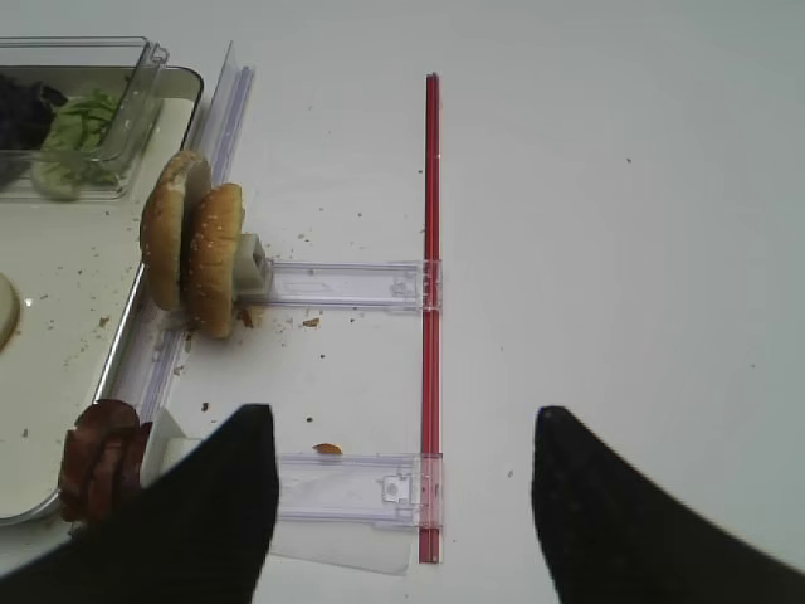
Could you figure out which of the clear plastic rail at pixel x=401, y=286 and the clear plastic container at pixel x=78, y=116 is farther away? The clear plastic container sits farther back.
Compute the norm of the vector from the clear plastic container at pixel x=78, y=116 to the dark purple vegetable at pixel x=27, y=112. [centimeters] I'd say 3.9 cm.
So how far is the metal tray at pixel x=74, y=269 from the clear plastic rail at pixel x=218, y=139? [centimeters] Looks like 14.9 cm.
